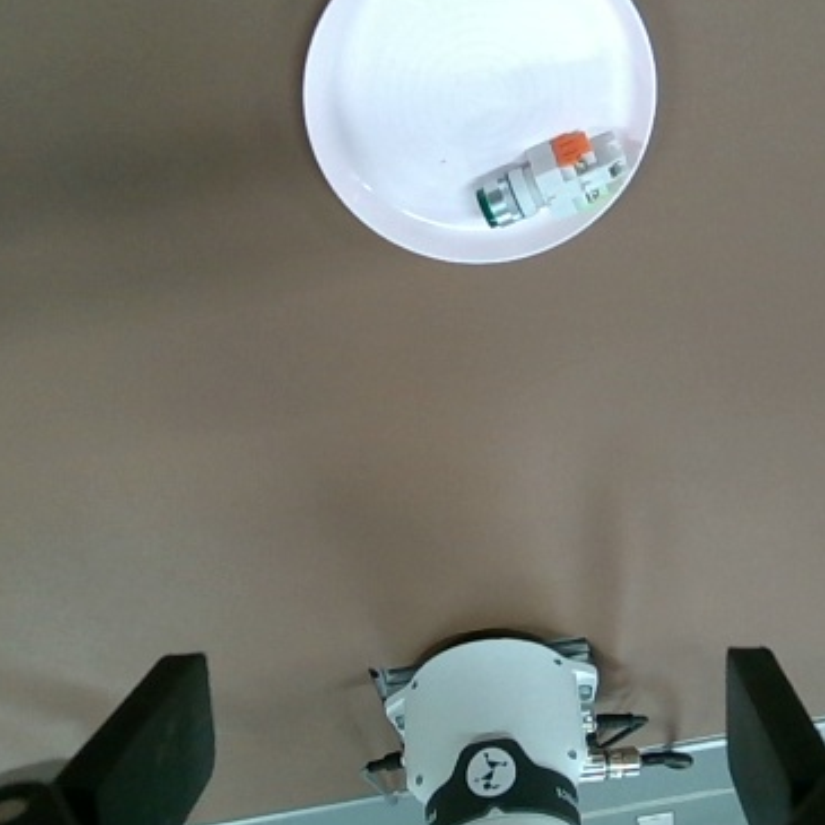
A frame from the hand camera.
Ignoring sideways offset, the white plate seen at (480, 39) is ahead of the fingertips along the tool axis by 31.0 cm.
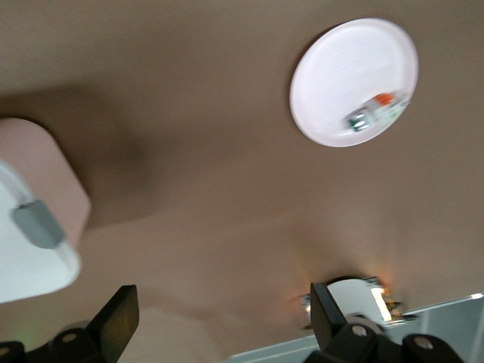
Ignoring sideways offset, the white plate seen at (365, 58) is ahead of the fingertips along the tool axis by 27.7 cm.
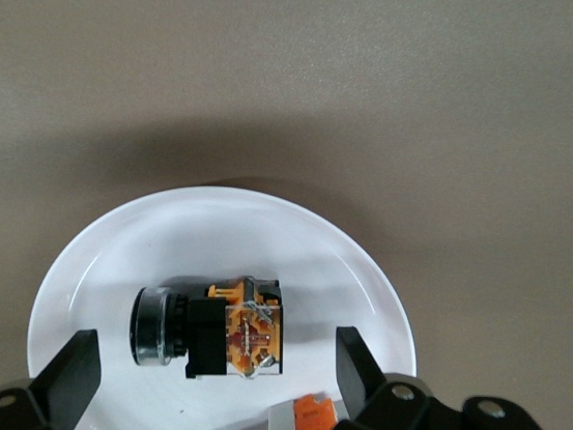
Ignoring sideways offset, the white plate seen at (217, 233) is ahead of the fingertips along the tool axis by 3.0 cm.
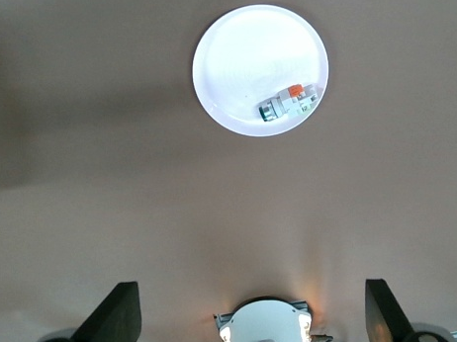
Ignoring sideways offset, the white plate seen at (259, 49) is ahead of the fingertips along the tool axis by 37.3 cm.
